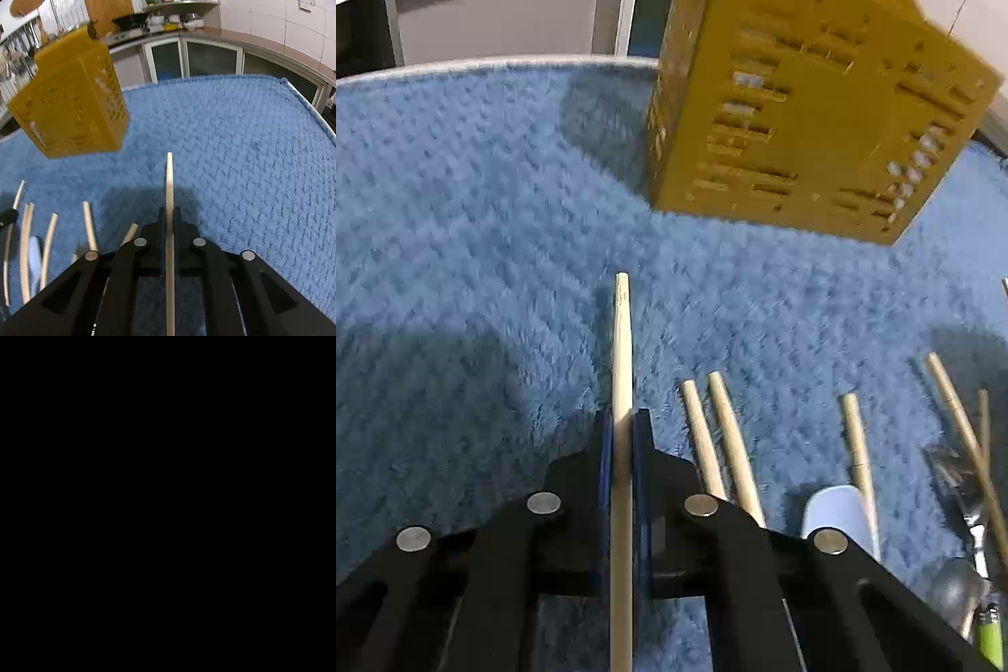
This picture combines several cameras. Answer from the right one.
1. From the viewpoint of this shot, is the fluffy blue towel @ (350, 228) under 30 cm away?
Yes.
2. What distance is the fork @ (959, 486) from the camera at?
Approximately 15.9 cm.
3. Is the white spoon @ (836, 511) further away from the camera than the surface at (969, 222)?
No.
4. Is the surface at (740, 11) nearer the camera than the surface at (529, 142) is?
Yes.
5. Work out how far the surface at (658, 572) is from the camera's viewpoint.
Approximately 6.2 cm.
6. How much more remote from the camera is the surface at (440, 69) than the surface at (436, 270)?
Approximately 7.3 cm.
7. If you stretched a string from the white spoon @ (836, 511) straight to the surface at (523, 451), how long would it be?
Approximately 11.1 cm.
